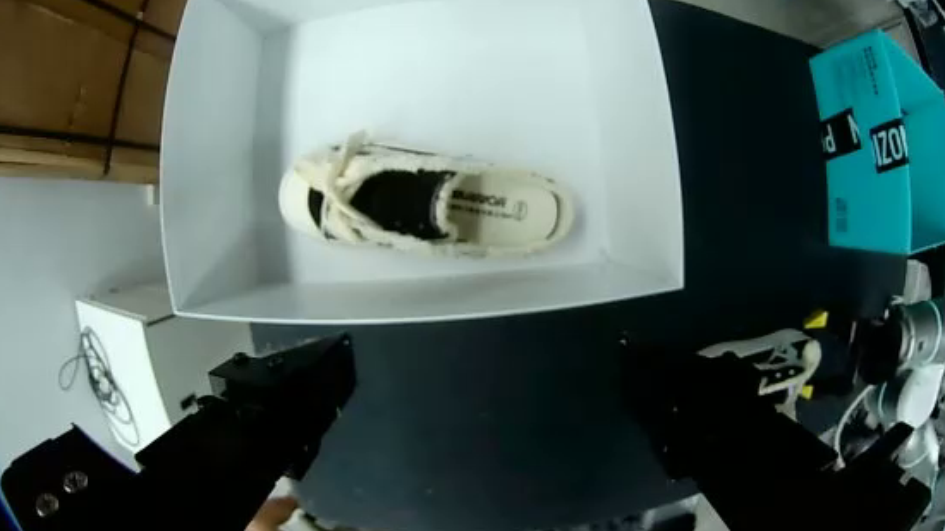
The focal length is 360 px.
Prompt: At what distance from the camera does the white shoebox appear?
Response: Roughly 340 millimeters.

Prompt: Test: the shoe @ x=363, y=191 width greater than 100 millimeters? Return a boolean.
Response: False

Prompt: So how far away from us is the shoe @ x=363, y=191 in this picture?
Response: Roughly 285 millimeters.

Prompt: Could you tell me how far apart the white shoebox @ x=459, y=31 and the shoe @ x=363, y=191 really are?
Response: Roughly 192 millimeters.

